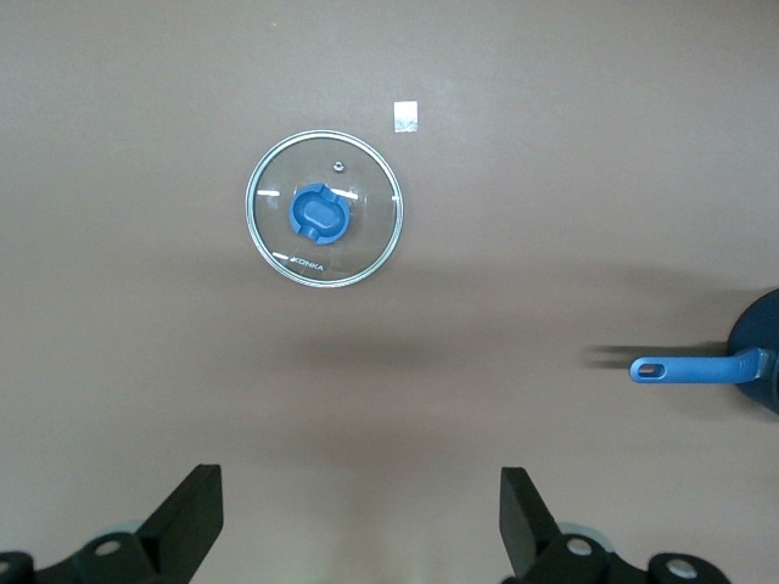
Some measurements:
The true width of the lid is 172 millimetres.
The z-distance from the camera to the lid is 477 millimetres.
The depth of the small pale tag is 506 millimetres.
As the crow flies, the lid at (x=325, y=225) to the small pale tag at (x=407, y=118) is 149 millimetres.
